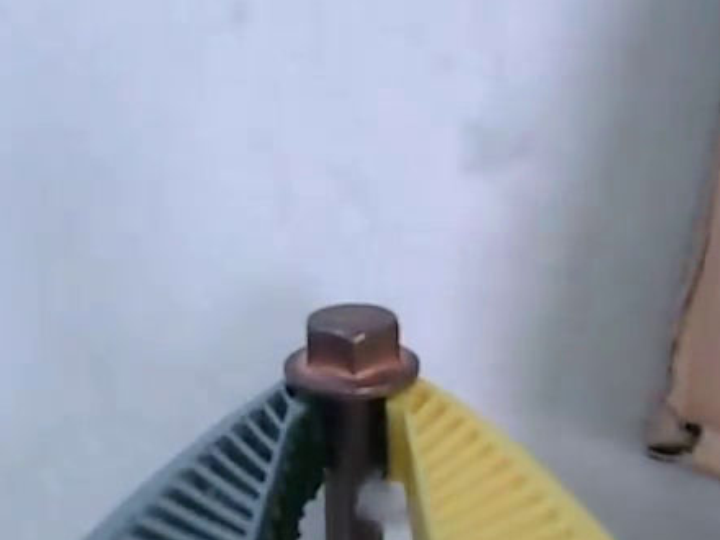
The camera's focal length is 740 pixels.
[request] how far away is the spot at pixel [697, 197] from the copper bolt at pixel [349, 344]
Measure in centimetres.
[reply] 9.4cm
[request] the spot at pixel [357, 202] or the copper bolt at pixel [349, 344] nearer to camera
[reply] the copper bolt at pixel [349, 344]
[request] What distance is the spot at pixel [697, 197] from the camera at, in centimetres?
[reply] 16.3cm
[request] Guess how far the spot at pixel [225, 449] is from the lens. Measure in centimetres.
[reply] 10.9cm
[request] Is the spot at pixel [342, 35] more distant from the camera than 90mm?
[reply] yes
